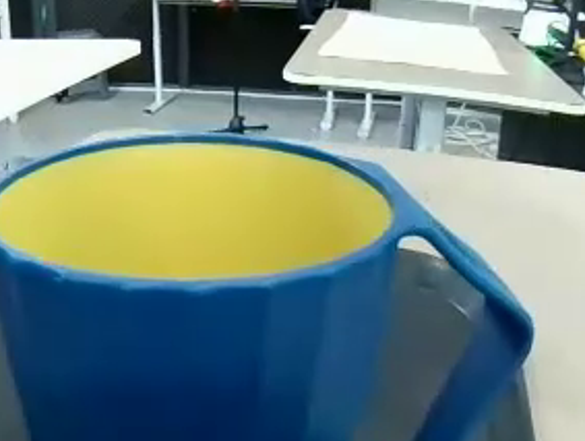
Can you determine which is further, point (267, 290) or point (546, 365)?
point (546, 365)

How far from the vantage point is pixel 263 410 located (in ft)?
0.38

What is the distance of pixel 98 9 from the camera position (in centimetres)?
462.7

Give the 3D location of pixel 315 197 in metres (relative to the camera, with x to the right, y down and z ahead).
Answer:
(0.005, -0.005, 0.159)

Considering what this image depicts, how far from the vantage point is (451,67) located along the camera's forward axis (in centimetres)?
160.4

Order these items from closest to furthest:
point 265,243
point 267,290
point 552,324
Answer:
point 267,290, point 265,243, point 552,324

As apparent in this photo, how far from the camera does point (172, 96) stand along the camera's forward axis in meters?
4.54

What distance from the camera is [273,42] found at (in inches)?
175.47

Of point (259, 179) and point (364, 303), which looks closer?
point (364, 303)

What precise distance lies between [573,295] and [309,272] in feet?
1.02

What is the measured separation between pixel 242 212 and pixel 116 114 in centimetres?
410.6

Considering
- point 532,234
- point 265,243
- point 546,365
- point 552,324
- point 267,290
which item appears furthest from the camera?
point 532,234

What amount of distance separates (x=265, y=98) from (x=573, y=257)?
4238 mm

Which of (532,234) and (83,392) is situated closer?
(83,392)

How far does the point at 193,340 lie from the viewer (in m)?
0.11

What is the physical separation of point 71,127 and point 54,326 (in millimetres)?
3939

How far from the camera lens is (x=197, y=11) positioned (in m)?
4.44

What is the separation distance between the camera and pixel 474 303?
34.5cm

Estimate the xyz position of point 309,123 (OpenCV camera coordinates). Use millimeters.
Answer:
(102, -546, 4211)

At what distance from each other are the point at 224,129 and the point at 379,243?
3822 mm

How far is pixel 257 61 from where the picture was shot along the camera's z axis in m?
4.51

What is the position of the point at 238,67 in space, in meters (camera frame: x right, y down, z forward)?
(-0.311, -0.940, 4.535)

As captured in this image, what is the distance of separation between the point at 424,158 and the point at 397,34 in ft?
4.99
